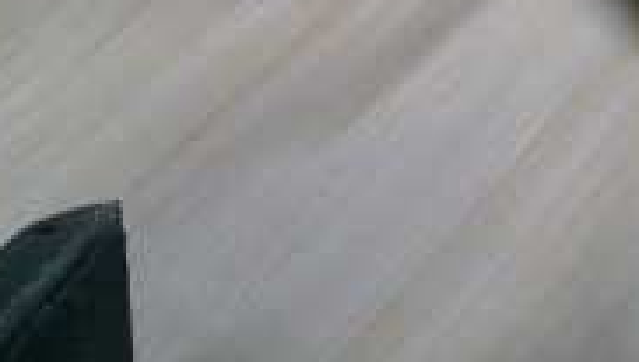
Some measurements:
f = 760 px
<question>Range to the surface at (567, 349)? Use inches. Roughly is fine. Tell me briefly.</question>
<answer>The range from the camera to the surface at (567, 349) is 5 inches.</answer>
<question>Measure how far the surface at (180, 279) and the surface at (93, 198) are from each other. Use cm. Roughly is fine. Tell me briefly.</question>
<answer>The distance from the surface at (180, 279) to the surface at (93, 198) is 2 centimeters.</answer>
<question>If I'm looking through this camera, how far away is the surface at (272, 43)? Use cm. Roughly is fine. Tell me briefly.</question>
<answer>The surface at (272, 43) has a depth from the camera of 15 centimeters.</answer>
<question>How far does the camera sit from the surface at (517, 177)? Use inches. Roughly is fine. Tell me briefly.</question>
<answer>From where the picture was taken, the surface at (517, 177) is about 5 inches away.</answer>
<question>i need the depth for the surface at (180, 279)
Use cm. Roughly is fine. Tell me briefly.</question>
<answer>The z-distance from the camera to the surface at (180, 279) is 13 centimeters.</answer>
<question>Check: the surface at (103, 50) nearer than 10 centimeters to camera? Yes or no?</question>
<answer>No</answer>
